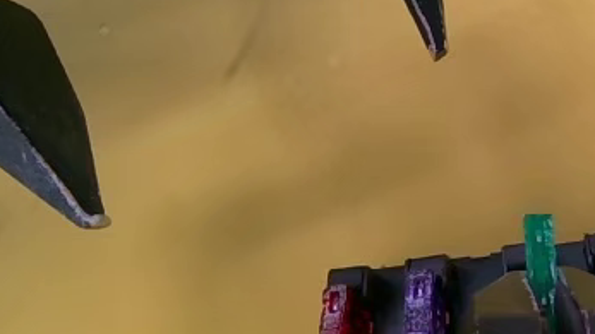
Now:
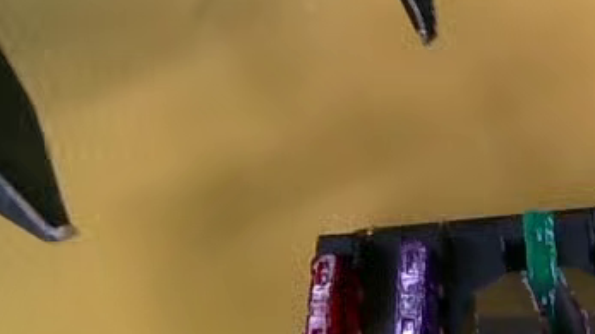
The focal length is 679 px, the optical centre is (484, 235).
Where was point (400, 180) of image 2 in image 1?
[412, 214]
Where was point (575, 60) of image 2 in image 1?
[580, 103]
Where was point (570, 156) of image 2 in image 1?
[574, 190]
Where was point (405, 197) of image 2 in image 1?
[417, 229]
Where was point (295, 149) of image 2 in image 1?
[314, 186]
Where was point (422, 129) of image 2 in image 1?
[435, 166]
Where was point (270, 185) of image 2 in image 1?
[288, 219]
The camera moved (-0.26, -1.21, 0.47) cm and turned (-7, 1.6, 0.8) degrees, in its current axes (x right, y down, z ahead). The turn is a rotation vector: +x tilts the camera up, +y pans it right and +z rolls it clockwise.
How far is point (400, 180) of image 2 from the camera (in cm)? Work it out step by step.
Match in image 1: (412, 214)
Lens distortion: small
Corrected for the turn = (412, 214) rotated by (7, -1.6, -0.8) degrees = (391, 131)
Shift in y = 131 - 180 = -49 px
Pixels from centre = 131 - 235 = -104 px
Depth = (focal length × move down - pixels from centre × move ahead) / shift = (679 × (-1.21) - (-104) × 0.47) / (-49) = (-821.59 - (-48.88)) / (-49) = -772.71 / (-49) = 15.8 cm
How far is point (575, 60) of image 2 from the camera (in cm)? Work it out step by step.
Match in image 1: (580, 103)
Lens distortion: small
Corrected for the turn = (580, 103) rotated by (7, -1.6, -0.8) degrees = (561, 14)
Shift in y = 14 - 60 = -46 px
Pixels from centre = 14 - 235 = -221 px
Depth = (focal length × move down - pixels from centre × move ahead) / shift = (679 × (-1.21) - (-221) × 0.47) / (-46) = (-821.59 - (-103.87)) / (-46) = -717.72 / (-46) = 15.6 cm
